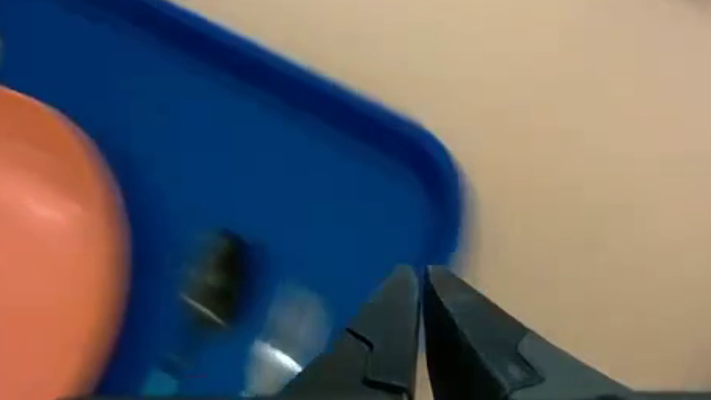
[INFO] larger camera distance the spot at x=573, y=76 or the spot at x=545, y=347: the spot at x=573, y=76
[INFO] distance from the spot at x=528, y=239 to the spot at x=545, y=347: 20 cm
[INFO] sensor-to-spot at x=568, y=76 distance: 27 cm
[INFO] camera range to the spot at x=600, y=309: 24 cm
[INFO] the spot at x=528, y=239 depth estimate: 26 cm
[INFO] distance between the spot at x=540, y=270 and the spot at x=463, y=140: 8 cm
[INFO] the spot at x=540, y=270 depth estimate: 25 cm
